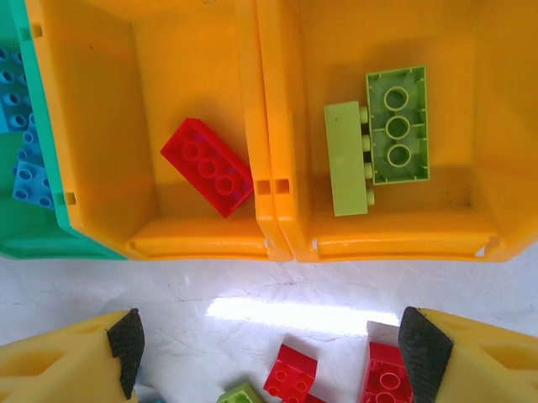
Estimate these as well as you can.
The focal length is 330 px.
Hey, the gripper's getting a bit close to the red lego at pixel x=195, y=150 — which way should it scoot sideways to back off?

right

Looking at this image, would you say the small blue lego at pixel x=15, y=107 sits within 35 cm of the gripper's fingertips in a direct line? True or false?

true

